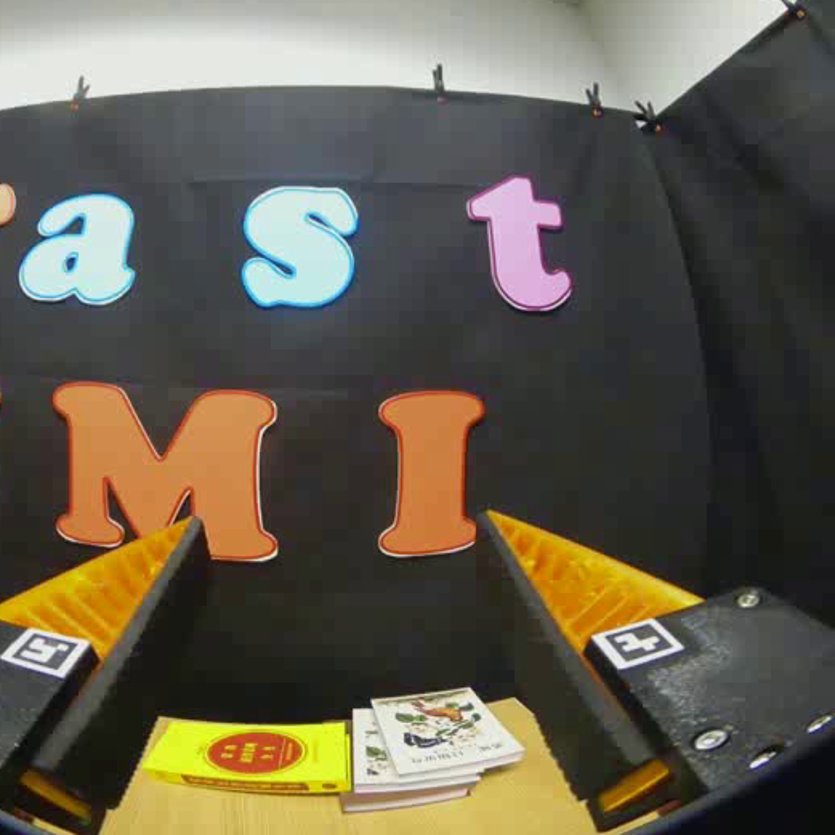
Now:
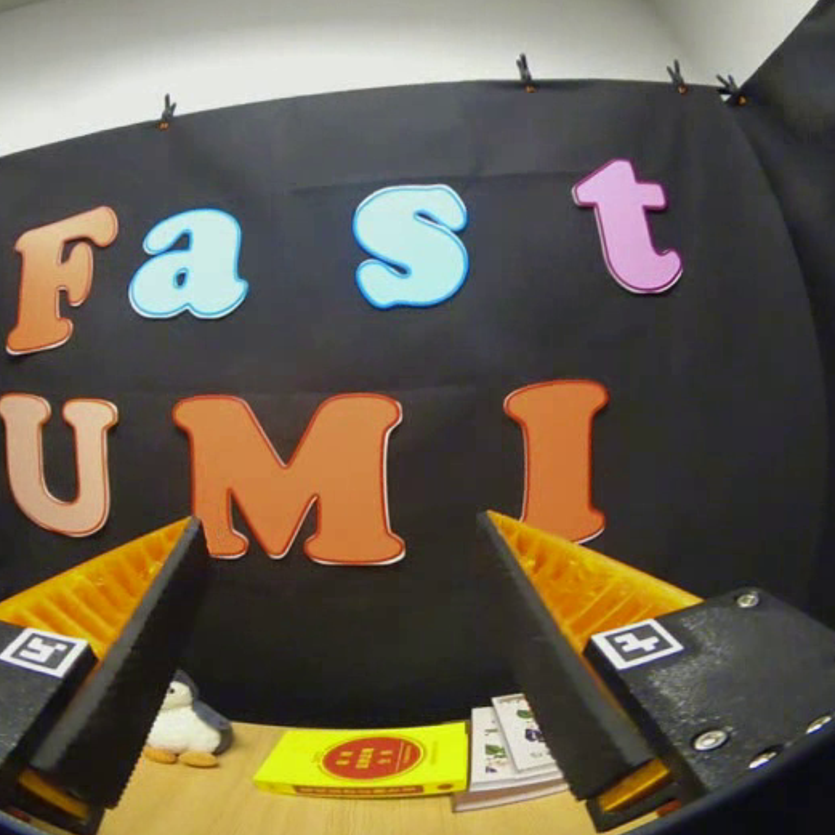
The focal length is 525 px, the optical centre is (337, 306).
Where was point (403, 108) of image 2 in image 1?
[310, 108]
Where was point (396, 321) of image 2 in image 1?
[277, 320]
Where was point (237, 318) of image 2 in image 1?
[122, 306]
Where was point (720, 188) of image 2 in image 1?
[620, 212]
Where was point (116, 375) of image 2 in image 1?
[1, 356]
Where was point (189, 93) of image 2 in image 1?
[104, 77]
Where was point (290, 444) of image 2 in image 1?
[166, 437]
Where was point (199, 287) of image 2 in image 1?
[87, 273]
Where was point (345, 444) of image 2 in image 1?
[219, 440]
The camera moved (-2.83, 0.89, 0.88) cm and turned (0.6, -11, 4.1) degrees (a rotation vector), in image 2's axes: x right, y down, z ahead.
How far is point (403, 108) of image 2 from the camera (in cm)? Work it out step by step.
Same point in image 1: (310, 108)
Lens distortion: too large to triangulate
Estimated depth ≈ 103.1 cm
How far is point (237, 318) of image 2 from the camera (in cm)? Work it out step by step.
Same point in image 1: (122, 306)
Lens distortion: too large to triangulate
Estimated depth ≈ 88.7 cm
